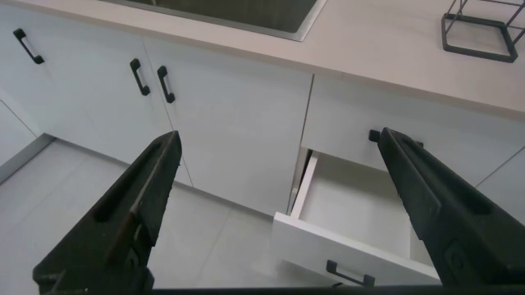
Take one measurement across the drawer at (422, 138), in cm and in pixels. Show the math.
Actual span: about 36.5 cm
Opposite edges: (308, 112), (507, 159)
Span in the image = sqrt((507 - 308)^2 + (159 - 112)^2) = 204 px
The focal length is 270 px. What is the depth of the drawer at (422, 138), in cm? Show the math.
Distance = focal length * actual span / span in the image = 270 * 36.5 / 204 = 48.3 cm
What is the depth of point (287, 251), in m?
0.62
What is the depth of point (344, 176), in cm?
78.8
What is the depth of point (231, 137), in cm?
70.8
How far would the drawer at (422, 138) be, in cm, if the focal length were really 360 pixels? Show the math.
Distance = focal length * actual span / span in the image = 360 * 36.5 / 204 = 64.4 cm
